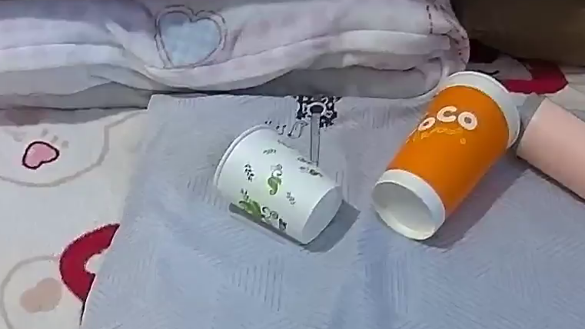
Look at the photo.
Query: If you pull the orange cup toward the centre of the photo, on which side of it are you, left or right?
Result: Left.
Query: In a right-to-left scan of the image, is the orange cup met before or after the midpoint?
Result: Before.
